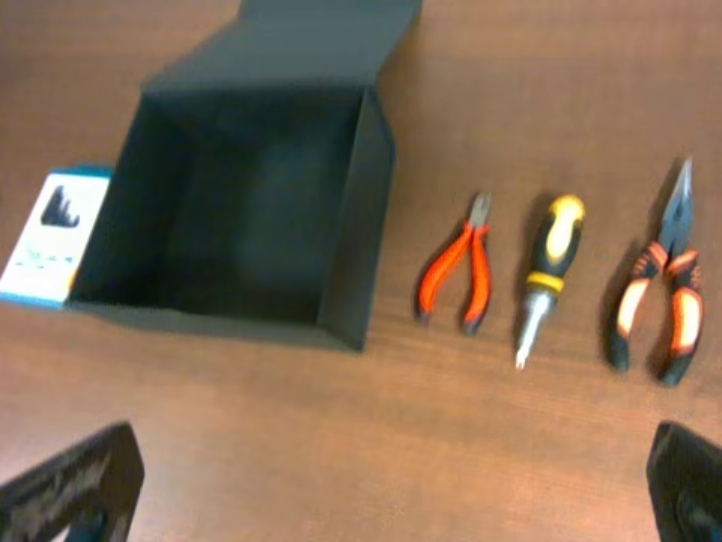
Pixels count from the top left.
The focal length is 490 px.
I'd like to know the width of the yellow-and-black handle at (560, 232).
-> 2.8 cm
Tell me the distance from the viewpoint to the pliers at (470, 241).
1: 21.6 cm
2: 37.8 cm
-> 2: 37.8 cm
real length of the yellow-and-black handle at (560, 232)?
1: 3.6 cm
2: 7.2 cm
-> 2: 7.2 cm
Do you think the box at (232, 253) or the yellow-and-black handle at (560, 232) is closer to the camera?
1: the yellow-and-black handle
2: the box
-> 1: the yellow-and-black handle
